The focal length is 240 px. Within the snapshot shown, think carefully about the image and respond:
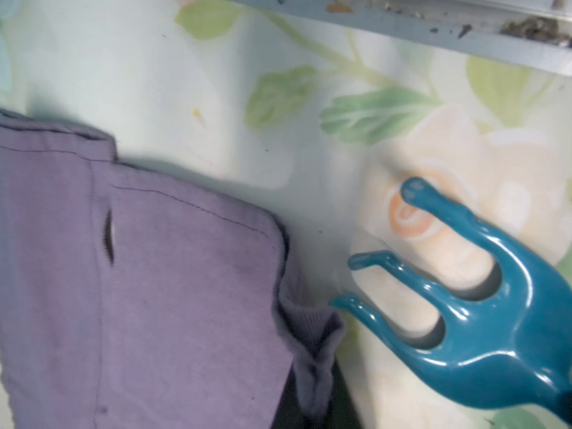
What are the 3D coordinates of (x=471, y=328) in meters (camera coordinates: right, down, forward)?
(0.080, 0.046, 0.094)

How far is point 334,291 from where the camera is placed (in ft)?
0.412

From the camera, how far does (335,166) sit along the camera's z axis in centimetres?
11.6

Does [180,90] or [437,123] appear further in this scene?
[180,90]

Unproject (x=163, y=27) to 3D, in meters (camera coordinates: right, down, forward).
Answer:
(-0.067, -0.097, 0.147)

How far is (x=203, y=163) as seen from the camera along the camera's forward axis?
150mm

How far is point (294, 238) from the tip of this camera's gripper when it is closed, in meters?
0.057

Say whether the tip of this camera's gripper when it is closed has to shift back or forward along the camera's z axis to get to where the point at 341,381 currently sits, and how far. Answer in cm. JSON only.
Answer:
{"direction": "back", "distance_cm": 1.9}

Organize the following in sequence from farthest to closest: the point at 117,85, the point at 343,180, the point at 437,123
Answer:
1. the point at 117,85
2. the point at 343,180
3. the point at 437,123

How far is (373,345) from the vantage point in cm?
12.1

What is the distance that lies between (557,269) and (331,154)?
0.103 metres

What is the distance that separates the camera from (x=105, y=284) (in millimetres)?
202

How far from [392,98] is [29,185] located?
25.5cm

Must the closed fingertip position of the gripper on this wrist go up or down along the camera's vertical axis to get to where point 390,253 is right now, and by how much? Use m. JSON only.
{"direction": "up", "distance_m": 0.036}

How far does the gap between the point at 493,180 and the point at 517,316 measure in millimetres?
53

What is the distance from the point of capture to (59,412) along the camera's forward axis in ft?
0.902

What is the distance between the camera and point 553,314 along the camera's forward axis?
0.269 ft

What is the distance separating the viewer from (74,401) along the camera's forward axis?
0.842ft

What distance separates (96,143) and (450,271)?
0.223m

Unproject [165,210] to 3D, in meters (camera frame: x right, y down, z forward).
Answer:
(-0.076, -0.002, 0.164)

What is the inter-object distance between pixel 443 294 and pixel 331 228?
57 mm

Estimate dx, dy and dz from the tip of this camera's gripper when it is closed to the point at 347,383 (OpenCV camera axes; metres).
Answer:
(0.026, 0.036, 0.039)

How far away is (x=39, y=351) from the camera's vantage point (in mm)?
261

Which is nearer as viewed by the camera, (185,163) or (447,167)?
(447,167)

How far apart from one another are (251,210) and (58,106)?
0.563ft

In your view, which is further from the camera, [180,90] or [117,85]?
[117,85]

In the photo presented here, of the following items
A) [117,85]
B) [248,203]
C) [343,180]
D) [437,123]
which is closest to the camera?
[437,123]
